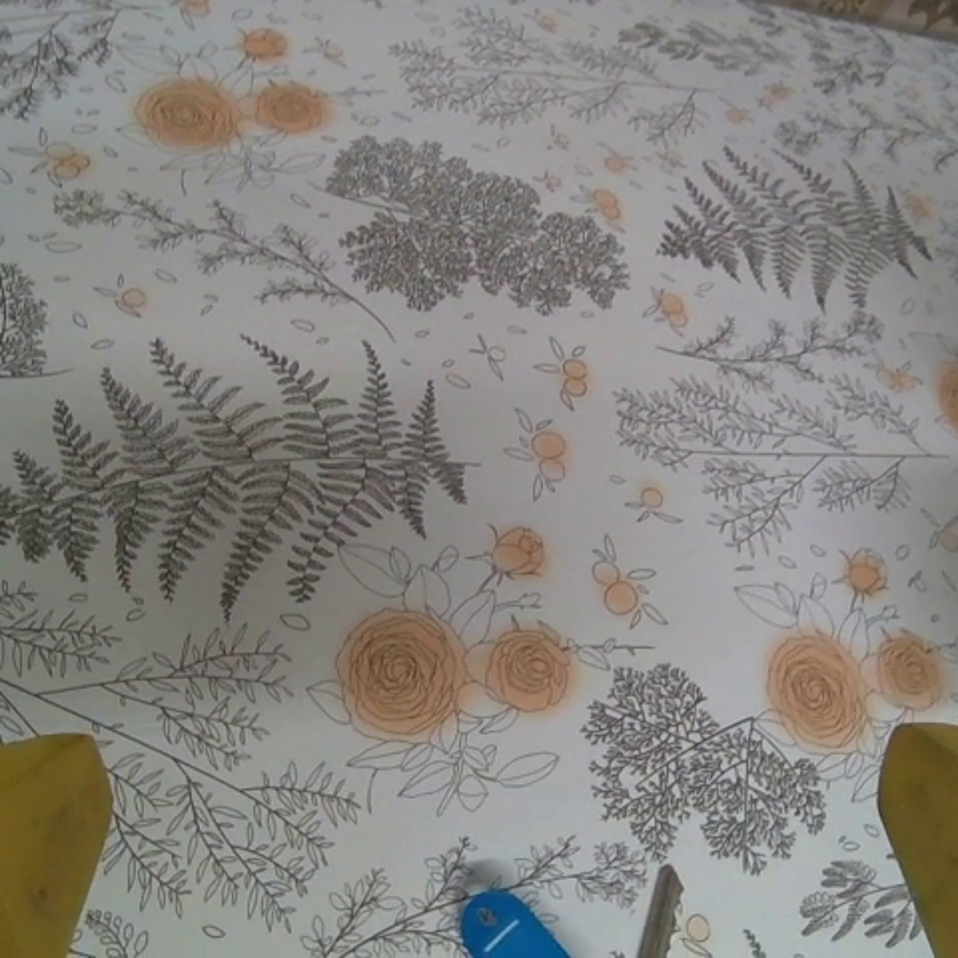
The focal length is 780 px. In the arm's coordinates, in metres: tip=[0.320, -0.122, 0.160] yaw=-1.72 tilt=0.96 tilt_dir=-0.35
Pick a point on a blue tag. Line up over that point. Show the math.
Blue tag: at (499, 927)
Going straight down, the gripper lands at: (356, 832)
Gap right in the picture ≈ 0.039 m
Gap up in the picture ≈ -0.024 m
Picture right, in the arm's axes = (cos(yaw), sin(yaw)) = (cos(-1.72), sin(-1.72)) = (-0.149, -0.989)
Picture up, in the arm's axes = (-sin(yaw), cos(yaw)) = (0.989, -0.149)
Move = gap right · picture right + gap up · picture up = 0.039 · (-0.149, -0.989) + (-0.024) · (0.989, -0.149) = (-0.030, -0.035) m
New position = tip + move = (0.320, -0.122) + (-0.030, -0.035) = (0.290, -0.157) m
Length of the move = √((-0.030)² + (-0.035)²) = 0.046 m
Lined up before moving (within 0.02 m)? 0.046 ≥ 0.02, so no
